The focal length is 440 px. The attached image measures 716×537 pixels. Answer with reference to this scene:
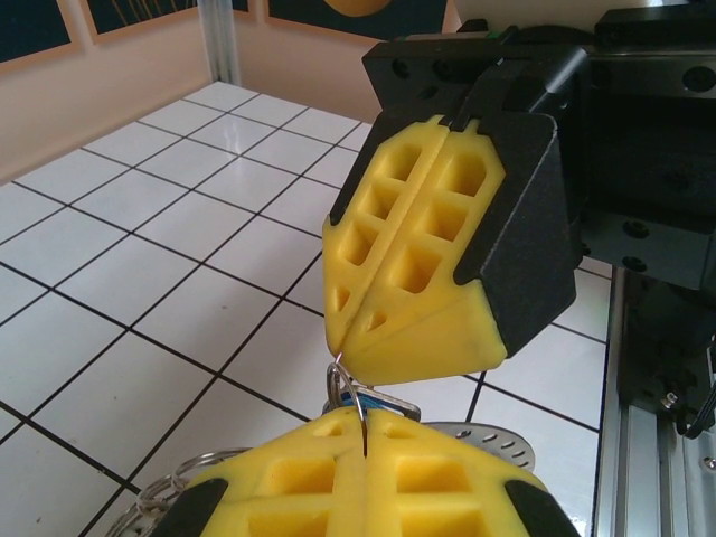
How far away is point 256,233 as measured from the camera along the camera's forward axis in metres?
0.51

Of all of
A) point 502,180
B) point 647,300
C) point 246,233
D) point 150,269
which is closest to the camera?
point 502,180

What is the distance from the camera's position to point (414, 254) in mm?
103

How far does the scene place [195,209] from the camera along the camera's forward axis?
1.738ft

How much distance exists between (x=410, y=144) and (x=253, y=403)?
29.3 cm

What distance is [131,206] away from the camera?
527mm

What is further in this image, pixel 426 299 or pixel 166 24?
pixel 166 24

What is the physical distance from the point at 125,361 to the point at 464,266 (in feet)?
1.20

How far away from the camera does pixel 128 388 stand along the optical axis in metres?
0.35

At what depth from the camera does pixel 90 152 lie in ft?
1.99

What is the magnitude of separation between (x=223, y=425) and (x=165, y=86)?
25.57 inches

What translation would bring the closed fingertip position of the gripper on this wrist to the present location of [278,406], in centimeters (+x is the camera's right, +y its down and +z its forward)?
(-6.4, 7.4, 25.9)

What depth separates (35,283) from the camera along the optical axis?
1.409 feet

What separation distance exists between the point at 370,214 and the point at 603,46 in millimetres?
69

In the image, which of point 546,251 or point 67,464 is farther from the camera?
point 67,464

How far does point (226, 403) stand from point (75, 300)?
0.19m

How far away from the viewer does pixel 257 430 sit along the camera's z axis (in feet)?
1.11

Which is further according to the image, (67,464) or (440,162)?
(67,464)

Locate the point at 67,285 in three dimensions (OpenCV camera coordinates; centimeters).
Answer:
(-28.2, 1.5, 43.0)

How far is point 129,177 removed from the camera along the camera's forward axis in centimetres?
56.9

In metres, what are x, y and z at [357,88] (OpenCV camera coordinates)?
(0.003, -0.316, 0.765)

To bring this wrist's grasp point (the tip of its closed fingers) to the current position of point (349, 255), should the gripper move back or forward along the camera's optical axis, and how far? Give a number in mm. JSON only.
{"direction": "forward", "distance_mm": 25}

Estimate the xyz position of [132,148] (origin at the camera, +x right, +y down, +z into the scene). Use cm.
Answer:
(-31.6, -17.4, 62.2)

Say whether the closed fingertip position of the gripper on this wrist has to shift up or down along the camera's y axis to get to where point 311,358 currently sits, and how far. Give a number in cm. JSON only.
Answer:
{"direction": "down", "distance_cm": 4.2}

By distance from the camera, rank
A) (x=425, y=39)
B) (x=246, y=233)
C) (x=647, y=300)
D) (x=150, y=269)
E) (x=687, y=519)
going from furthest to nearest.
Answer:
(x=246, y=233), (x=150, y=269), (x=647, y=300), (x=687, y=519), (x=425, y=39)

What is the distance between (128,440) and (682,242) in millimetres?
356

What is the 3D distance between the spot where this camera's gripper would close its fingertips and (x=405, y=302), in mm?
29
